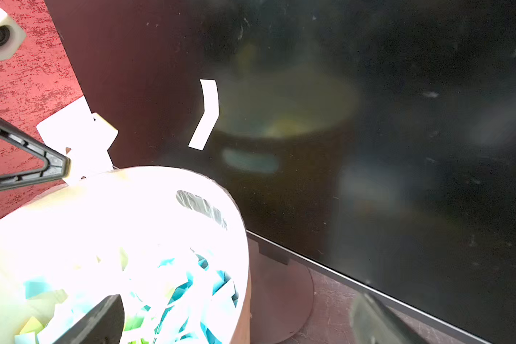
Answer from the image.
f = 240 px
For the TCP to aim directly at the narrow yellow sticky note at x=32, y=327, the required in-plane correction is 22.0 cm left and 17.2 cm down.
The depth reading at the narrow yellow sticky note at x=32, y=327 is 26.4 cm.
